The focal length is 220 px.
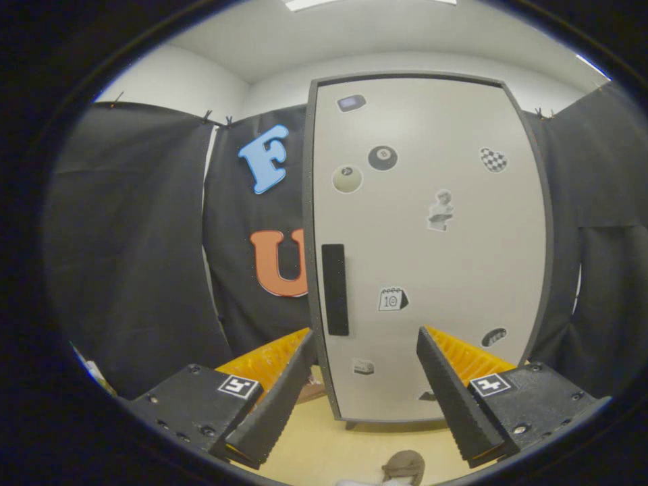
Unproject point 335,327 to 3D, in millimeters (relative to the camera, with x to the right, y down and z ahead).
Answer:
(14, 153, 327)

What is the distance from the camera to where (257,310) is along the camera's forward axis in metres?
1.012

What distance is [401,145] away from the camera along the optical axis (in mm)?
283

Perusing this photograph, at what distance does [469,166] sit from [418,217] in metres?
0.123

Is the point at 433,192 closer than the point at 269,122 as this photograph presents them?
Yes

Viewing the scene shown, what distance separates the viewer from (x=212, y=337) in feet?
3.238

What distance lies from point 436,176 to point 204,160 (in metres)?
1.253

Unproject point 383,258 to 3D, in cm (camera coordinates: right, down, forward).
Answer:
(8.2, 2.5, 29.9)

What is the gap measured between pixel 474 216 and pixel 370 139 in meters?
0.201

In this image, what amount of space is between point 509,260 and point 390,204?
206mm

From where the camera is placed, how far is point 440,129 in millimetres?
262

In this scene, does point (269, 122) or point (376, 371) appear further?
point (269, 122)

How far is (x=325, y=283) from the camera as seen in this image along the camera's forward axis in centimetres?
32.9

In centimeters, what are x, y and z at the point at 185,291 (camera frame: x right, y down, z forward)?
(-70.7, 25.9, 92.6)

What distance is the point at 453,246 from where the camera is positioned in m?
0.267

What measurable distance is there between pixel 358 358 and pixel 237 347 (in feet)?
3.330

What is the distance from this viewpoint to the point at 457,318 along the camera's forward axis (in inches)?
10.50

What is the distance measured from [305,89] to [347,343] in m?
1.622

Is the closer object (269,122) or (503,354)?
(503,354)

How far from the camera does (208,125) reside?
1.046 metres

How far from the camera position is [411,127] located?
0.277 metres
